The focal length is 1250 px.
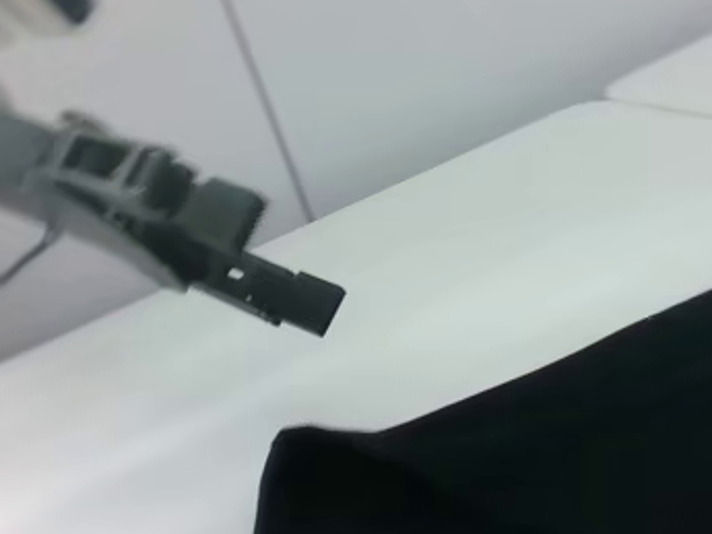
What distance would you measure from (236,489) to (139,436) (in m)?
0.09

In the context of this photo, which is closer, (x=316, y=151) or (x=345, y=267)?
(x=345, y=267)

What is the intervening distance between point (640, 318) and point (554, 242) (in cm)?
11.8

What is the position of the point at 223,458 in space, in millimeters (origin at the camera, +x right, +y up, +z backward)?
(-56, -82, -532)

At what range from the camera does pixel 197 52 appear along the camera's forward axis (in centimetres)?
80.1

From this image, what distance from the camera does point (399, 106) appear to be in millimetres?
856

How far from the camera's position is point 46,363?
2.320 ft

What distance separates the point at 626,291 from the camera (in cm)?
55.6

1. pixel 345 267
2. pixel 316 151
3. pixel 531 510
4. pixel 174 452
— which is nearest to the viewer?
pixel 531 510

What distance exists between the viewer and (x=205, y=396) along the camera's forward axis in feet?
1.96

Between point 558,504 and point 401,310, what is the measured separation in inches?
8.61

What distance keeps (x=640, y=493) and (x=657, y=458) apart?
0.063 ft

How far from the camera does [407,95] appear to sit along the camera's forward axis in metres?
0.86

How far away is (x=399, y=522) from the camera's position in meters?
0.43

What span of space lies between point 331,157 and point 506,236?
0.22 m

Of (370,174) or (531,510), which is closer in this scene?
(531,510)

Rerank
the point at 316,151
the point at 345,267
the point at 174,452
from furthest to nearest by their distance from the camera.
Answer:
the point at 316,151 > the point at 345,267 > the point at 174,452

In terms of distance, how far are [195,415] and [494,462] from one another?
18.3cm

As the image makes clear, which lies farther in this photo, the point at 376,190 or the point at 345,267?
the point at 376,190

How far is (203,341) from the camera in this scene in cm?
66.7

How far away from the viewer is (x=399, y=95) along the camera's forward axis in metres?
0.85

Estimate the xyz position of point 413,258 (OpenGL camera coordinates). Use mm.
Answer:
(32, 5, -681)

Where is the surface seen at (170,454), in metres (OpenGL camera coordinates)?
(-0.082, -0.083, -0.553)
